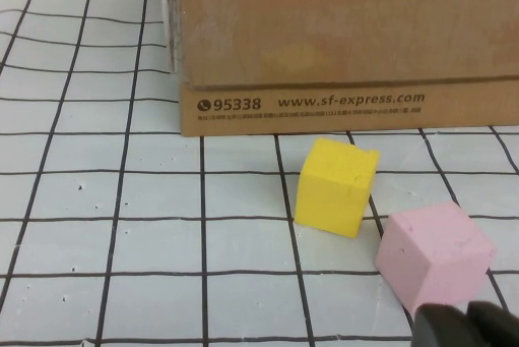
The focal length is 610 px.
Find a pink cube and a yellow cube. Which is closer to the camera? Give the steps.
Pink cube: pixel (432, 255), depth ≈ 26.9 cm
Yellow cube: pixel (335, 186), depth ≈ 30.6 cm
Compare the depths: 26.9 < 30.6
Closer: pink cube
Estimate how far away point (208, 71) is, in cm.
35.3
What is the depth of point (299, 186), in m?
0.315
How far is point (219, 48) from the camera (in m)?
0.343
